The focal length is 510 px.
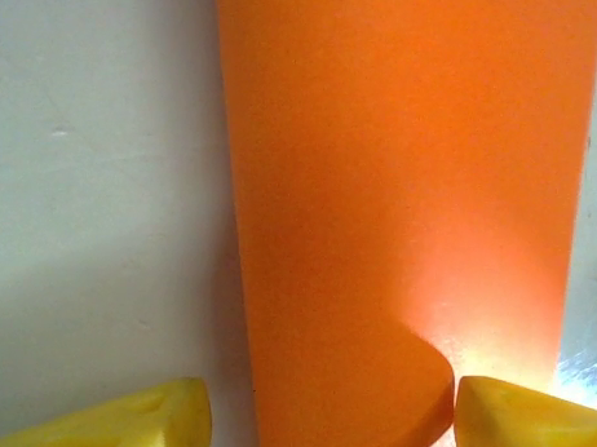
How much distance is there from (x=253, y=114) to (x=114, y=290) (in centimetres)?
3.9

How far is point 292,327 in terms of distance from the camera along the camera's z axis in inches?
3.69

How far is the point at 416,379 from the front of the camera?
0.101 m

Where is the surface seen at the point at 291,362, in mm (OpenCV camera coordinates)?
(-1, 26, 96)

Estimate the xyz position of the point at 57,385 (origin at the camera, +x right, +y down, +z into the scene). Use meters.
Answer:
(-0.042, 0.028, 0.090)

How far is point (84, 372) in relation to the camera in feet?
0.300

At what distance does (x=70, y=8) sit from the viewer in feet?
0.256

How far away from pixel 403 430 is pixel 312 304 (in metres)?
0.035

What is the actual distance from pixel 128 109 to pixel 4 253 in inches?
1.18

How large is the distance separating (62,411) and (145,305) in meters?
0.023

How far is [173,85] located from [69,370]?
0.052 m

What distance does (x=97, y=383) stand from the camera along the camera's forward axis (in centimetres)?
9.3

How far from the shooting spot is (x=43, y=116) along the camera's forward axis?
80mm

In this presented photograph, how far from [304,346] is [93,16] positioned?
0.216ft

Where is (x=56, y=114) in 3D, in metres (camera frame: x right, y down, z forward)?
(-0.038, -0.017, 0.080)

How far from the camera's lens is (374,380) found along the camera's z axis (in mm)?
97

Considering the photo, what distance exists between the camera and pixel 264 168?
92 mm

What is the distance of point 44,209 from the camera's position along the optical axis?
3.25 inches
